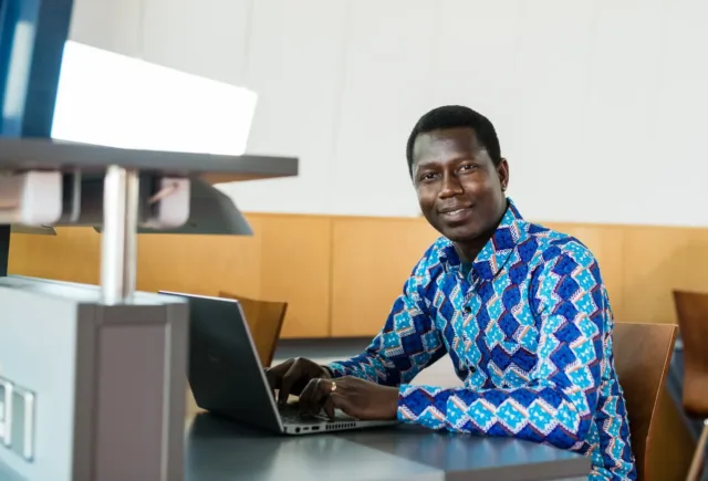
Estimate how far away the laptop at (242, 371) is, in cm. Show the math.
Edge pixels: (160, 292), (393, 424)
True span ≈ 36.2 cm
Span in the image = √((393 − 160)² + (424 − 292)²) = 268 px
Focal length ≈ 900 px
Distance = focal length × true span / span in the image = 900 × 36.2 / 268 = 121.6 cm
